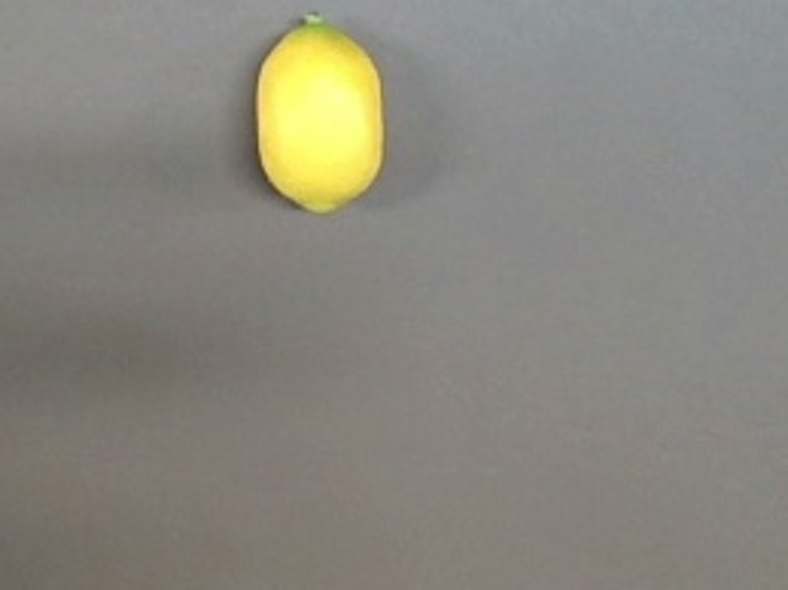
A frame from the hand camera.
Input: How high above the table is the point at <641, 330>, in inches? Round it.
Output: around 0 inches
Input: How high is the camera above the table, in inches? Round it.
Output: around 23 inches
